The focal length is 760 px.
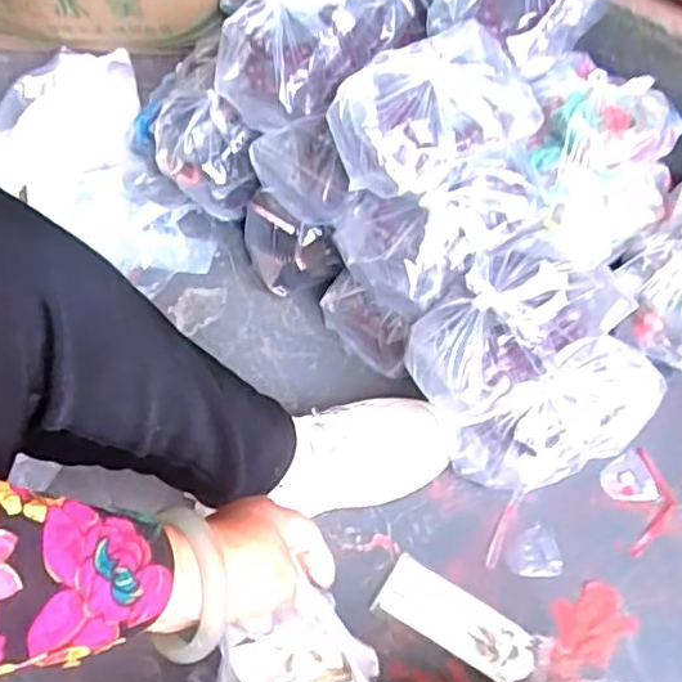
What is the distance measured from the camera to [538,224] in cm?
64.8

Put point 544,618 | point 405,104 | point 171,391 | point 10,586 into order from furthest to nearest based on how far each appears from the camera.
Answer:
point 544,618, point 405,104, point 171,391, point 10,586

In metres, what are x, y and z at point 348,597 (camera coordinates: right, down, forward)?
(0.006, 0.222, 0.659)

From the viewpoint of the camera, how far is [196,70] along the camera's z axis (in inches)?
30.91

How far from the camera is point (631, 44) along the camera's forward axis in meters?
0.731

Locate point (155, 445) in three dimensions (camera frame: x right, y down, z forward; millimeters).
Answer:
(-119, 67, 487)

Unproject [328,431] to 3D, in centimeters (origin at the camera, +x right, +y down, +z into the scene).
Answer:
(-1.1, 7.8, 65.3)

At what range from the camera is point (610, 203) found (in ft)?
2.343

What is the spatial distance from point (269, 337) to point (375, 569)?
10.16 inches

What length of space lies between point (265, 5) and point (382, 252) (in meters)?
0.242

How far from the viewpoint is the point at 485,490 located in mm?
695

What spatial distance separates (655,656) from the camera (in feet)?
2.079

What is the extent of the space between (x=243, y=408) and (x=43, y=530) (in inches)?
9.57

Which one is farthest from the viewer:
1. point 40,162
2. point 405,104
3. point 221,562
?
point 40,162

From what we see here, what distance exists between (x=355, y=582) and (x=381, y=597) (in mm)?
26

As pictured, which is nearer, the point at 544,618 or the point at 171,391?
the point at 171,391

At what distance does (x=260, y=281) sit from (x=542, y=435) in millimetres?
331

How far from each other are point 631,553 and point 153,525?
465mm

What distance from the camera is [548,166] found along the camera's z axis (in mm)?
684

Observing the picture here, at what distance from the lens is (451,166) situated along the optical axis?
61.1cm

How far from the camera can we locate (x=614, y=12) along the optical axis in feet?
2.368

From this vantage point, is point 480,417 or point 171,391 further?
point 480,417

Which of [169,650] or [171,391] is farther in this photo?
[171,391]
